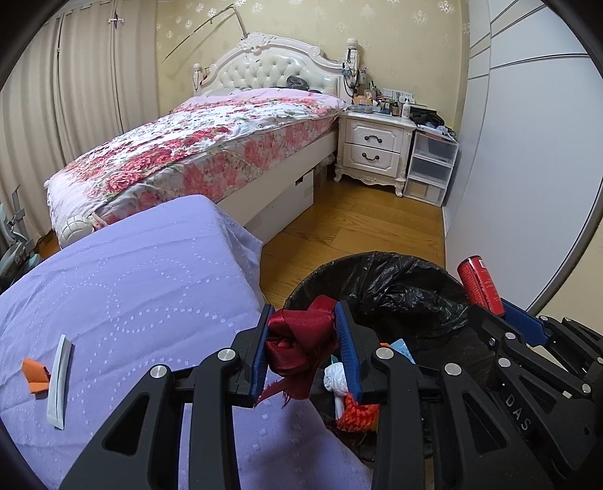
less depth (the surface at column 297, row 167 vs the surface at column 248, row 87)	the surface at column 297, row 167
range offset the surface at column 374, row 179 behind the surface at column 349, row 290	1.27m
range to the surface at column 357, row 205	1.50m
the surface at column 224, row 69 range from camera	1.76m
